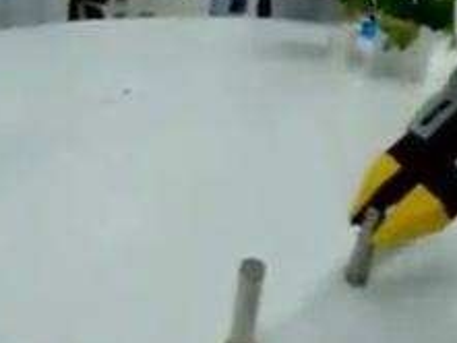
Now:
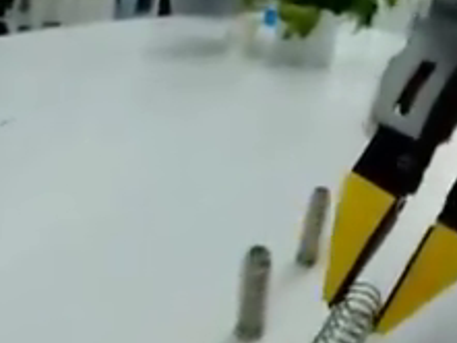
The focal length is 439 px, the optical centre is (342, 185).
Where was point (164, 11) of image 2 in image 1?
[264, 13]
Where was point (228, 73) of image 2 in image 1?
[326, 77]
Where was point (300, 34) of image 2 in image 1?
[399, 46]
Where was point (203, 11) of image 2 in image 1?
[304, 17]
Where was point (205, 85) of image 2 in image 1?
[309, 85]
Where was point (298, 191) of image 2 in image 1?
hidden
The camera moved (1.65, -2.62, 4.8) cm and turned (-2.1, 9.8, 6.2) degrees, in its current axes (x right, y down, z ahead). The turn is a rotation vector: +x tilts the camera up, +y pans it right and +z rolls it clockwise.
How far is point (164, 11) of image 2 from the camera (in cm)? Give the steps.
Same point in image 1: (264, 13)
Lens distortion: too large to triangulate
Depth ~ 142.0 cm
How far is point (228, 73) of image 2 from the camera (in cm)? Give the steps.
Same point in image 1: (326, 77)
Lens distortion: too large to triangulate
Depth ~ 76.0 cm
